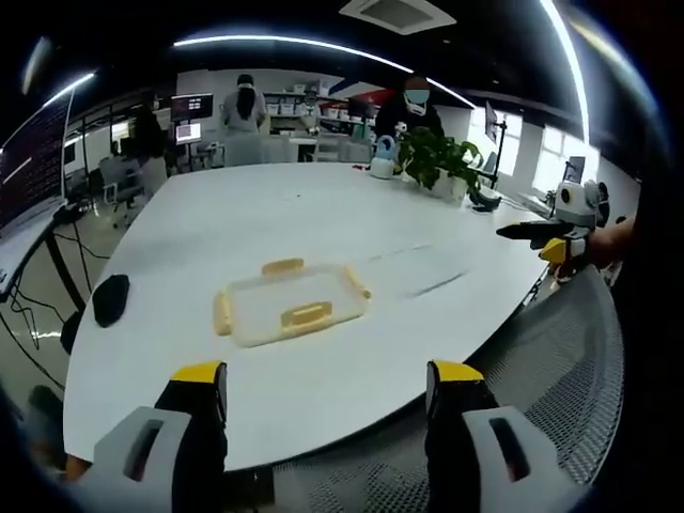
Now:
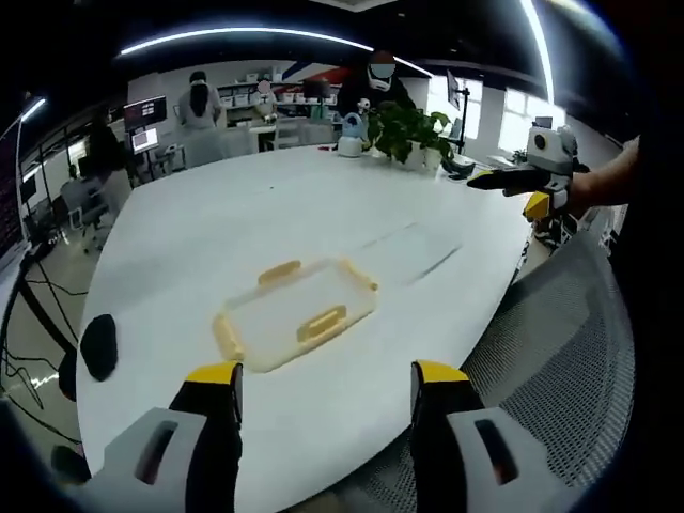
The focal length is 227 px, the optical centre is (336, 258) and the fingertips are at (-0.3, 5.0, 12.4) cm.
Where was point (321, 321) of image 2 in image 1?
[305, 311]
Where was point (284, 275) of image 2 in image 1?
[287, 270]
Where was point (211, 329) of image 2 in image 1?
[211, 303]
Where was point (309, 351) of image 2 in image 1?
[293, 337]
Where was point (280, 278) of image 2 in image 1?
[283, 272]
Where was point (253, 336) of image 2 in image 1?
[245, 314]
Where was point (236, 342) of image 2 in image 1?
[229, 316]
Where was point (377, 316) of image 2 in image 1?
[366, 321]
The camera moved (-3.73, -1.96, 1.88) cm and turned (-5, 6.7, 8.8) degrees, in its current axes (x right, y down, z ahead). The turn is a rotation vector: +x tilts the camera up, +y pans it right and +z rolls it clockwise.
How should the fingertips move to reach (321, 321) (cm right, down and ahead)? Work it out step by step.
Same point in image 1: (305, 311)
Lens distortion: small
Without the rotation = (305, 311) rotated by (5, -6.7, -8.8) degrees = (285, 298)
Shift in x = 285 - 321 = -36 px
Pixels from centre = 285 - 336 = -51 px
Depth = (focal length * move right - pixels from centre * move ahead) / shift = (227 * (-3.73) - (-51) * 1.88) / (-36) = (-846.71 - (-95.88)) / (-36) = -750.83 / (-36) = 20.9 cm
Right of the camera = (x - centre x) * depth / focal length = (321 - 336) * 20.9 / 227 = -1.4 cm
Down from the camera = (y - centre y) * depth / focal length = (321 - 258) * 20.9 / 227 = 5.8 cm
Offset = (right, down, depth) - fingertips = (-1.4, 5.8, 20.9) - (-0.3, 5.0, 12.4) = (-1.1, 0.8, 8.5) cm
Between the fingers? no
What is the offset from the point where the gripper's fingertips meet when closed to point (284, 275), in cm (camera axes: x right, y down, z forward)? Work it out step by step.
Same point in image 1: (287, 270)
Lens distortion: small
Without the rotation = (287, 270) rotated by (5, -6.7, -8.8) degrees = (260, 260)
Shift in x = 260 - 284 = -24 px
Pixels from centre = 260 - 336 = -76 px
Depth = (focal length * move right - pixels from centre * move ahead) / shift = (227 * (-3.73) - (-76) * 1.88) / (-24) = (-846.71 - (-142.88)) / (-24) = -703.83 / (-24) = 29.3 cm
Right of the camera = (x - centre x) * depth / focal length = (284 - 336) * 29.3 / 227 = -6.7 cm
Down from the camera = (y - centre y) * depth / focal length = (275 - 258) * 29.3 / 227 = 2.2 cm
Offset = (right, down, depth) - fingertips = (-6.7, 2.2, 29.3) - (-0.3, 5.0, 12.4) = (-6.4, -2.8, 16.9) cm
Between the fingers? no
